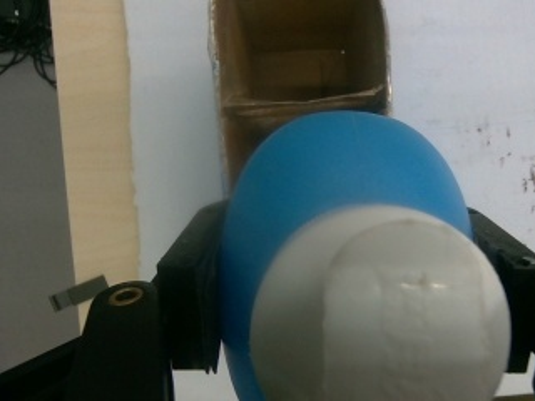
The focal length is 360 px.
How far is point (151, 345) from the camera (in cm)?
5.9
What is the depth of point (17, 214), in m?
1.075
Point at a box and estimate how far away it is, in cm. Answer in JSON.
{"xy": [300, 49], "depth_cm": 37.7}
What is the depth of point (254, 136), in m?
0.303
